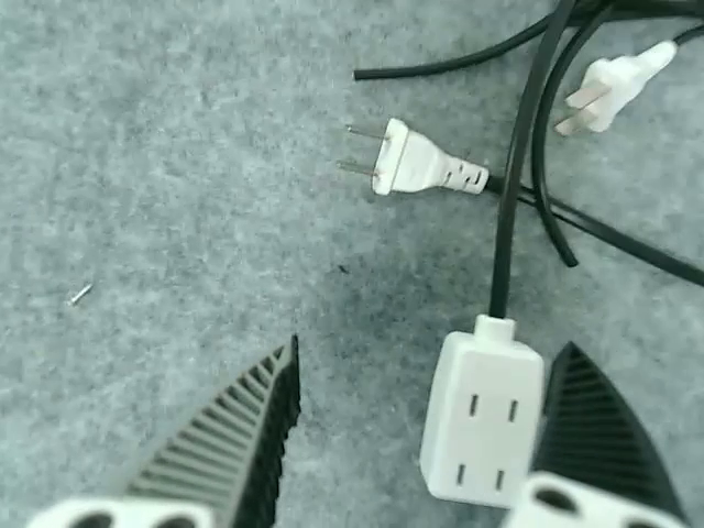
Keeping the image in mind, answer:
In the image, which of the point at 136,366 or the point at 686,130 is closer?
the point at 136,366

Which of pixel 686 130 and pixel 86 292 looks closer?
pixel 86 292

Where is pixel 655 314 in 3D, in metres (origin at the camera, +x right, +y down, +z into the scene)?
(0.110, 0.018, 0.180)

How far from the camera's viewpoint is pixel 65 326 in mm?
164

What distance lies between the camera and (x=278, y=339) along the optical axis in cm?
16.8

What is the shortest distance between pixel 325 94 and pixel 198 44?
0.157 feet

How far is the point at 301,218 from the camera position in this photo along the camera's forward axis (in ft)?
0.568

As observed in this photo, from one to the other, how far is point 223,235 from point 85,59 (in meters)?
0.078

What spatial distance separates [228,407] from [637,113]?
0.590 feet

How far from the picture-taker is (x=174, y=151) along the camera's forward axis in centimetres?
17.2

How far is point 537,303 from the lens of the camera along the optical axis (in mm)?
177

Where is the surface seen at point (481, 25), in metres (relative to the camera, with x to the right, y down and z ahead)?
(0.049, -0.088, 0.185)

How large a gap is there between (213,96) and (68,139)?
0.051 m

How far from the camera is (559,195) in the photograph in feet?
0.594

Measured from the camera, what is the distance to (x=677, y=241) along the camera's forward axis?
0.599 feet

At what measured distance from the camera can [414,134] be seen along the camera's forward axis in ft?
0.541

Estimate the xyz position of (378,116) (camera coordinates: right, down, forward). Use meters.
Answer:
(0.011, -0.053, 0.179)

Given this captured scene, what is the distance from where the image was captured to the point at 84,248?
0.167m

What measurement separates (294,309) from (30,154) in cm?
10.3

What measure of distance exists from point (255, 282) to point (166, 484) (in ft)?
0.313
